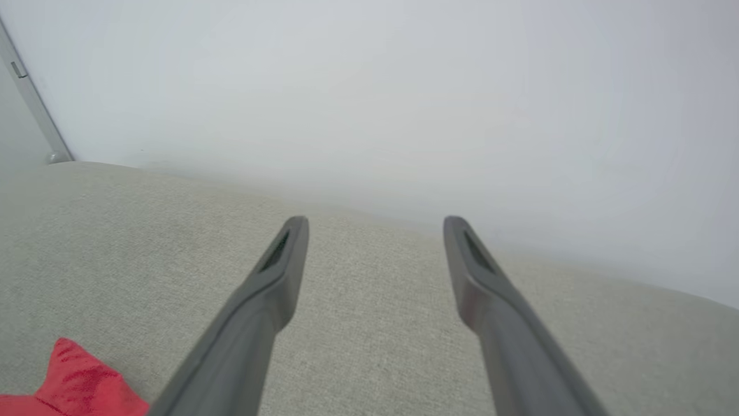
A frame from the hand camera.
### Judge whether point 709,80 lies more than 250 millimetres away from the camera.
yes

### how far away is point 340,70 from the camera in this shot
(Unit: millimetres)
Its depth is about 513 millimetres.

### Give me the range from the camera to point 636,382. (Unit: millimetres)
277 millimetres from the camera.

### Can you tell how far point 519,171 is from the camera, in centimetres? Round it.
The camera is 51 centimetres from point 519,171.

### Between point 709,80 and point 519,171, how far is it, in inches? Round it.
Looks like 9 inches.

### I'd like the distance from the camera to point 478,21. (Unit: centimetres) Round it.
42 centimetres.

